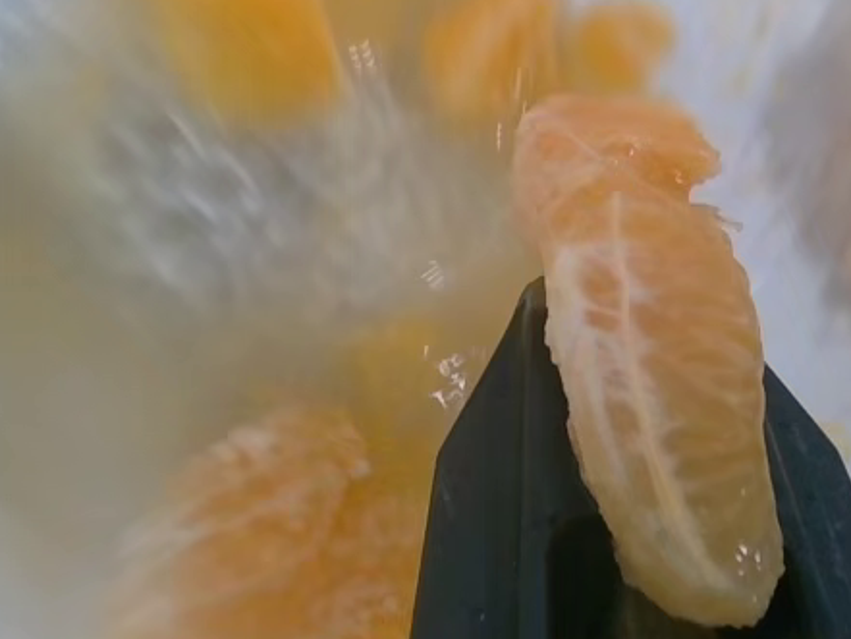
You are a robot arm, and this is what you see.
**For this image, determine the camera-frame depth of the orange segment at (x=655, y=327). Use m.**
0.063 m

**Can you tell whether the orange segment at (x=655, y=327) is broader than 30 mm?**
no

